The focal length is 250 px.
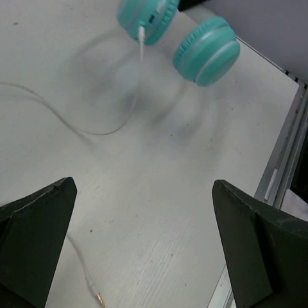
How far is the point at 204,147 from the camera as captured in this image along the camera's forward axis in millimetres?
419

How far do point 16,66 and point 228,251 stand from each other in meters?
0.392

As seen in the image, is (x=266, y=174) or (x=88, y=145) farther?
(x=266, y=174)

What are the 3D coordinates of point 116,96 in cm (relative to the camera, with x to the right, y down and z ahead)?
(-6.1, -9.3, 40.9)

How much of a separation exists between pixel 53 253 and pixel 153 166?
257 mm

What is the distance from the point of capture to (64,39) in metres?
0.431

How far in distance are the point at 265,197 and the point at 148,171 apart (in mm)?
202

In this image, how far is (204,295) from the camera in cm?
30.5

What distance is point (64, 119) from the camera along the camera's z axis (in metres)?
0.358

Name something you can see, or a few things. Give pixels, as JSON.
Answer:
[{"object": "thin whitish cord", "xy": [47, 106]}]

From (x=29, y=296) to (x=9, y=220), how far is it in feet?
0.115

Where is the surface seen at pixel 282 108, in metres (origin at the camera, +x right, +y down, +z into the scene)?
(0.279, -0.099, 0.546)

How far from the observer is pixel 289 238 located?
6.7 cm

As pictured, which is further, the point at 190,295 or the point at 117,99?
the point at 117,99

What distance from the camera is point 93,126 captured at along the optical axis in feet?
1.208

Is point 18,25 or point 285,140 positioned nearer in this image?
point 18,25

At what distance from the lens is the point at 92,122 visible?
1.217 ft

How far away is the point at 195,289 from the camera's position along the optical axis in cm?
30.5
